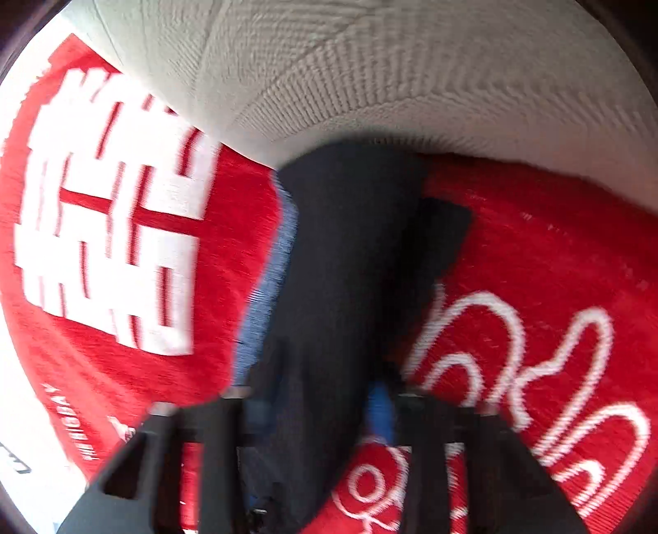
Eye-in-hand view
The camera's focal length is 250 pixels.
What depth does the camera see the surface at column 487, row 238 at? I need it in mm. 81 millimeters
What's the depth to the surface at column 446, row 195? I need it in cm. 9.4 centimeters
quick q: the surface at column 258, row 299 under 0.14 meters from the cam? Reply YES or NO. NO
